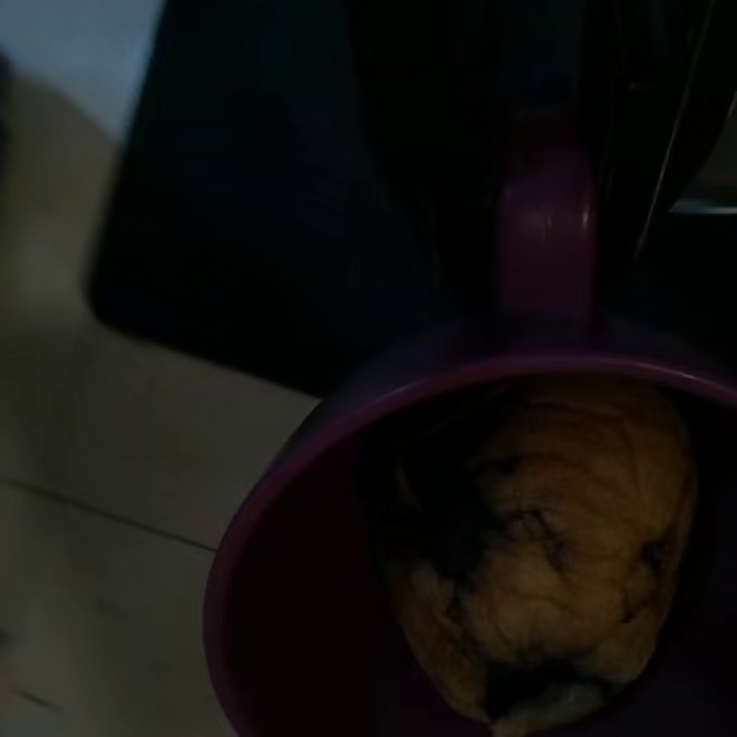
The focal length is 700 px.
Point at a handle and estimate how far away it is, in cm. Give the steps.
Pixel: (545, 273)
Edge pixels: (499, 217), (594, 217)
Size in pixels = 594 - 499 = 95 px
Actual size ≈ 1.1 cm
Depth = focal length * actual size / size in pixels = 700 * 1.1 / 95 = 8.1 cm
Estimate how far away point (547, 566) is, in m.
0.10
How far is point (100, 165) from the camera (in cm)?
58.0
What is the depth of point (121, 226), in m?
0.59
